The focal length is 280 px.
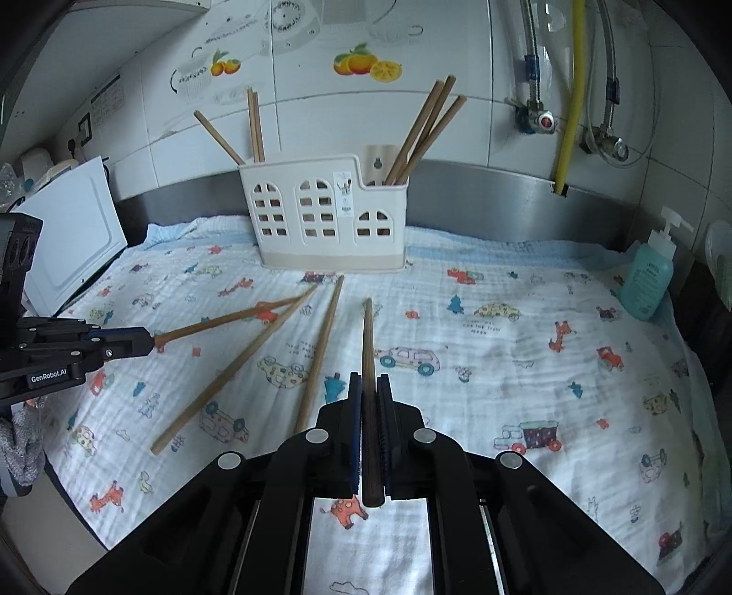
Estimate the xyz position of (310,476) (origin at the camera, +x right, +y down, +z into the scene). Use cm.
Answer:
(-1.5, 4.5, 6.7)

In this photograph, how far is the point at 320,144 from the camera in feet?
1.27

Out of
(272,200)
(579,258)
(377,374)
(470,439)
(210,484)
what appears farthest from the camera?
(579,258)

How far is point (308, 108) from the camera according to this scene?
1.135ft

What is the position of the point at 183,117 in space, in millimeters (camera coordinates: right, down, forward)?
(-349, -371, 358)

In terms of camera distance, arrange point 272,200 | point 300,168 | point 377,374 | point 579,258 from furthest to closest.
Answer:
point 579,258
point 272,200
point 300,168
point 377,374

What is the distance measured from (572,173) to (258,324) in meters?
0.50

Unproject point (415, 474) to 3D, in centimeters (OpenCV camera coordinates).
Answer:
(1.4, 4.6, 6.8)

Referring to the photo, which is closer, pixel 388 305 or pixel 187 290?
pixel 388 305

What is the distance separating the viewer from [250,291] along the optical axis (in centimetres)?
31.9

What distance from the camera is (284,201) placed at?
29.1 cm

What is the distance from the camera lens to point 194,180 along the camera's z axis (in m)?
0.42

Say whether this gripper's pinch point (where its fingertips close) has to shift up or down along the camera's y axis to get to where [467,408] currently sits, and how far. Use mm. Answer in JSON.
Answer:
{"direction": "down", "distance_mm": 37}

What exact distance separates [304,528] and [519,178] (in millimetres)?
448

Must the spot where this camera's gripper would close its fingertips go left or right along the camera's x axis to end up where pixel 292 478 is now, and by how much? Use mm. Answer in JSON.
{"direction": "left", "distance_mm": 20}

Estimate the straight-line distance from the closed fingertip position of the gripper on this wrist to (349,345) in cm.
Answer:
11.9

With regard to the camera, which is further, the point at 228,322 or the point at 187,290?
the point at 187,290

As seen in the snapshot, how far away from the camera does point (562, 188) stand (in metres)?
0.33

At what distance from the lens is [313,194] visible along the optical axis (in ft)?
0.92

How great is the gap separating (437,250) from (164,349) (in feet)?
1.20

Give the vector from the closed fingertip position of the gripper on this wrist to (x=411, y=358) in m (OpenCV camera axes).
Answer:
(0.038, 0.004, 0.106)

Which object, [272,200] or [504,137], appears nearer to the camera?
[272,200]

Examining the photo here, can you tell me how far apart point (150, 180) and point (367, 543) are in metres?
0.73

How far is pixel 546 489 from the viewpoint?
0.163 feet

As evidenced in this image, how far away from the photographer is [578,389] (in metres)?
0.19

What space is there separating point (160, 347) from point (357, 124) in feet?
1.31

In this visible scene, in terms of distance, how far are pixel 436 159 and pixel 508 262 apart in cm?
18.8
